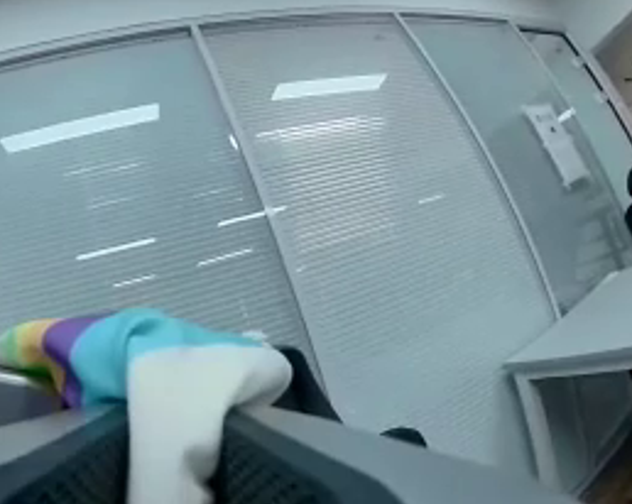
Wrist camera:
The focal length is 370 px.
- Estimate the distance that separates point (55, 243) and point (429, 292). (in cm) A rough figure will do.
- approximately 121 centimetres
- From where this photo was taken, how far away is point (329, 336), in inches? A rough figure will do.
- approximately 45 inches
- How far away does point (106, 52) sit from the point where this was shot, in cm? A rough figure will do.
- approximately 108 centimetres
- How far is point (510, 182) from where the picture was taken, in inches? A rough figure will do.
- approximately 65 inches
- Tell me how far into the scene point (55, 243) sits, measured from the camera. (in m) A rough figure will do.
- approximately 0.87 metres
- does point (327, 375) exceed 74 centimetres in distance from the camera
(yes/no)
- yes
